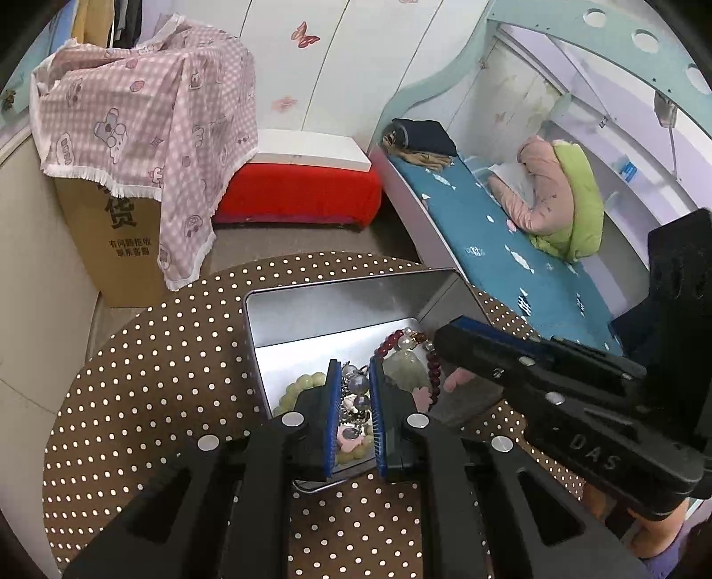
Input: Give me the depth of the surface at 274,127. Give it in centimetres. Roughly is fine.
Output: 111 cm.
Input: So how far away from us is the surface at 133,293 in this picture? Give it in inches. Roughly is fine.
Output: 29 in.
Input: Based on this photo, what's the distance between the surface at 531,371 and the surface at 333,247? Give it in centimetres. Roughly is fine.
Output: 125 cm.
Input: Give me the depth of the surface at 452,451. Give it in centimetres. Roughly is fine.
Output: 6 cm.
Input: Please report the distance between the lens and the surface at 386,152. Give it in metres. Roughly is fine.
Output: 1.22 m.
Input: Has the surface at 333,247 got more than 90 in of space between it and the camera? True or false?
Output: False.
